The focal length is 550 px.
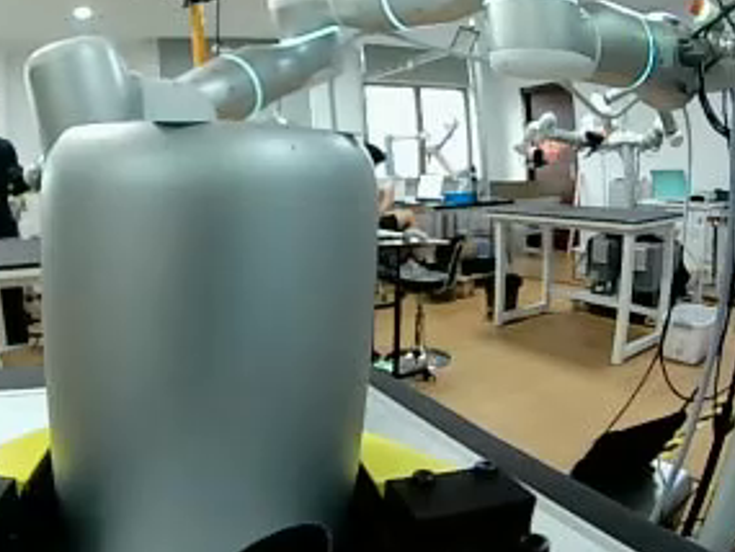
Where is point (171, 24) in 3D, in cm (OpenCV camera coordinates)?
(-171.5, -234.7, 442.4)

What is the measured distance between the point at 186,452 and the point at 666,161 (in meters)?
5.724

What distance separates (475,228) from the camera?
478.0cm

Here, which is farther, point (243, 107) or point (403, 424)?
point (243, 107)

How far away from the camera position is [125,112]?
1.481 feet

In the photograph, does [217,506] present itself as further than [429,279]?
No

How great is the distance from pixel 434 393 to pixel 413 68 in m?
4.014

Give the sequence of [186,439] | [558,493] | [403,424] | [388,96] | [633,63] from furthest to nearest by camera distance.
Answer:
1. [388,96]
2. [633,63]
3. [403,424]
4. [558,493]
5. [186,439]

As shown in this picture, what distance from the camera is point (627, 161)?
3.561 meters

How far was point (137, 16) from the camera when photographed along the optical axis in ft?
13.354

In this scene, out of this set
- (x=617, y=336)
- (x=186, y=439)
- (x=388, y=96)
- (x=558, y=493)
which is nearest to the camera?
(x=186, y=439)

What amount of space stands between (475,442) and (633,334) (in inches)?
122.49

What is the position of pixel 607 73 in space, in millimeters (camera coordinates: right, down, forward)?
(345, -258, 662)

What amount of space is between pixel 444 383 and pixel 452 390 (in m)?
0.123

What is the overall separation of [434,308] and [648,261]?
1655mm

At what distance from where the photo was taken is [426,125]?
566.7cm

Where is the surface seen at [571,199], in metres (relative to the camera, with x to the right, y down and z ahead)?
(2.441, -0.822, 6.075)

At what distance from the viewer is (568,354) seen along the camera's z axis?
9.764 feet

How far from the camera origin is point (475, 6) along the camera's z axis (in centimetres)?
64.5

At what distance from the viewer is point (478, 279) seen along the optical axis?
4611 millimetres

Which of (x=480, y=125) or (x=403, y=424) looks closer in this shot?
(x=403, y=424)

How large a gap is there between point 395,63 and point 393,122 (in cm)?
64.7

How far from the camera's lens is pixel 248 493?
78 millimetres
